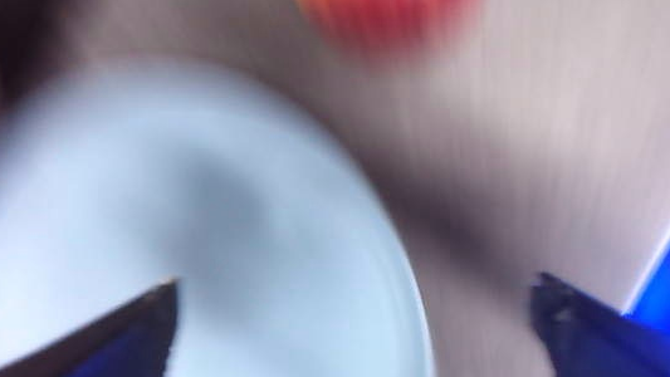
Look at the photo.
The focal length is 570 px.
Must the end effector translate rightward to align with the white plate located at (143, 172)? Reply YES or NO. NO
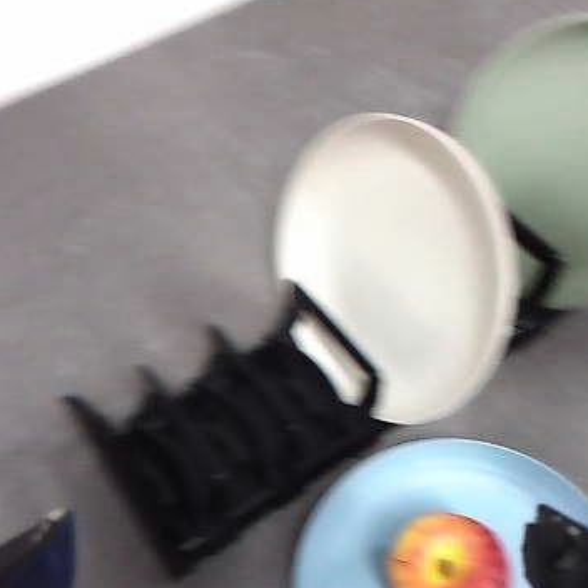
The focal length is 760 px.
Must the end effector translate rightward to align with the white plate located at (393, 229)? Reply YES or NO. YES
